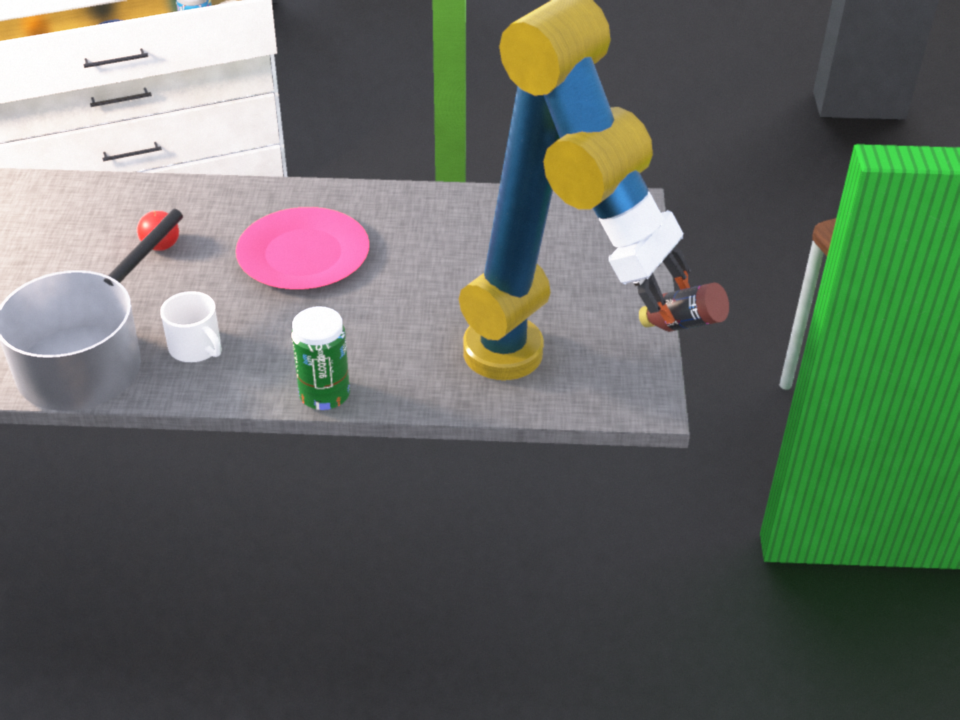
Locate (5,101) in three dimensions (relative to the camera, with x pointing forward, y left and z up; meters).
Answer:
(3.050, 1.106, 0.603)

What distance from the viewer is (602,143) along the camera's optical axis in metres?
1.642

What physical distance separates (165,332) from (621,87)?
2340 millimetres

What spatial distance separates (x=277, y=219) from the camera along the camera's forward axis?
2.334 m

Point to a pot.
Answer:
(74,326)

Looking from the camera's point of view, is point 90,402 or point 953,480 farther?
point 953,480

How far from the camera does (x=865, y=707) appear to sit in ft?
8.042

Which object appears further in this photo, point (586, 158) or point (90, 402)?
point (90, 402)

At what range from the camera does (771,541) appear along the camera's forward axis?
8.699ft

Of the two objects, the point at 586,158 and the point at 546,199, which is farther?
the point at 546,199

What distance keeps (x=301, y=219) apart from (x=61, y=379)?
568 millimetres

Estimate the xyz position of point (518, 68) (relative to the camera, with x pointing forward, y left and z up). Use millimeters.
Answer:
(1660, -49, 370)

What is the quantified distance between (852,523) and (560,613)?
608mm

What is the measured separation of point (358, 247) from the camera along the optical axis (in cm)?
227.8

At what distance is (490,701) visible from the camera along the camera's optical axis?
8.046 ft

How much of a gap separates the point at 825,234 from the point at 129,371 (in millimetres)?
1495

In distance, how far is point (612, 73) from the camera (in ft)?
13.495

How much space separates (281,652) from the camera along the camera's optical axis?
252.7cm

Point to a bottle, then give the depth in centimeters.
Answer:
(690,308), 172.8 centimeters
